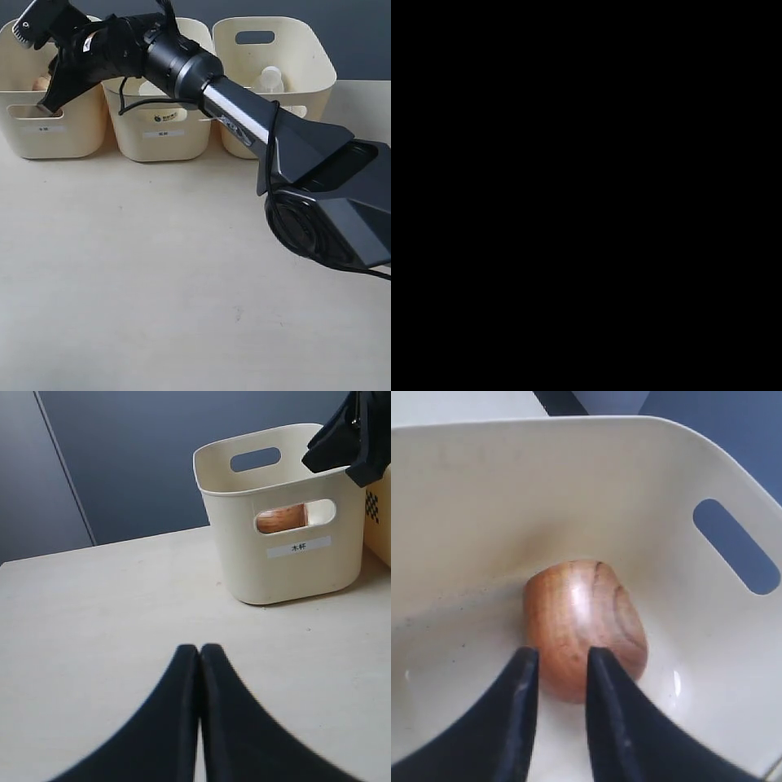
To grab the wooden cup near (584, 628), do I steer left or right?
Right
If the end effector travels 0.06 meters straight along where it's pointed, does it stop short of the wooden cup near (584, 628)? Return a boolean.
True
